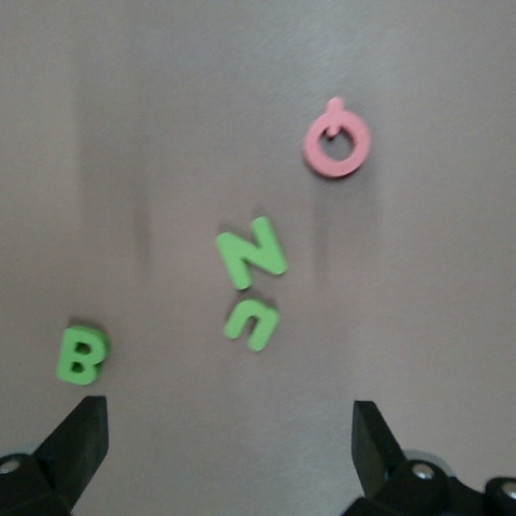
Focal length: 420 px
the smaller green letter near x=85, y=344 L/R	left
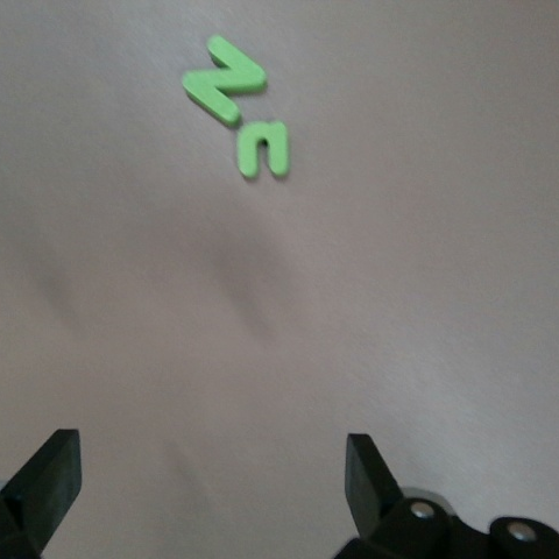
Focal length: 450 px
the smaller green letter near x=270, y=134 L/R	right
